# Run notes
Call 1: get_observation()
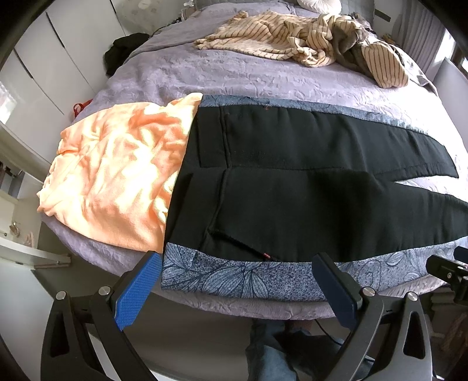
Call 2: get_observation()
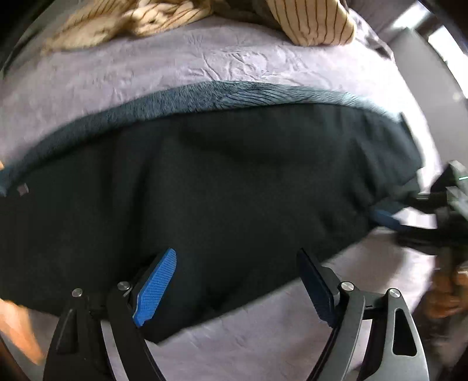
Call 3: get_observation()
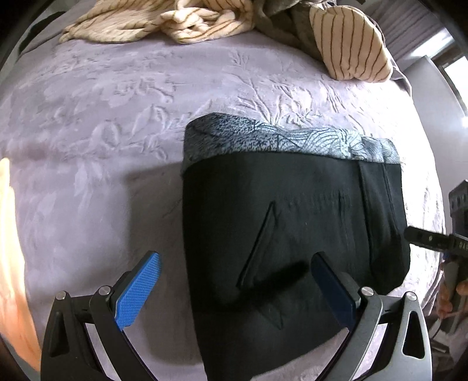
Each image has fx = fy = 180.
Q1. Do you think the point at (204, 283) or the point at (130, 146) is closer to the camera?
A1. the point at (204, 283)

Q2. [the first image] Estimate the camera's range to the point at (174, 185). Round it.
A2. 27 cm

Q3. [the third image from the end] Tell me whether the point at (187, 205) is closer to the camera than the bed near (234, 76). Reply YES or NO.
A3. YES

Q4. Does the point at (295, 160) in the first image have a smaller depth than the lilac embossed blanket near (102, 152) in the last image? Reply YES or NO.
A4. NO

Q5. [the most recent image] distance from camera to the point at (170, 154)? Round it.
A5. 16 cm

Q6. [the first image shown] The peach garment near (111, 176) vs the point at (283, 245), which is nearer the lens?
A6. the point at (283, 245)

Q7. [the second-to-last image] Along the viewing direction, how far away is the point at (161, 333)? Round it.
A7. 12 cm

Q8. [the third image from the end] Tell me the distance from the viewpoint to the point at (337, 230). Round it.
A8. 22 cm

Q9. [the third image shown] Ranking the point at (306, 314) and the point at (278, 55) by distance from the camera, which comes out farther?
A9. the point at (278, 55)

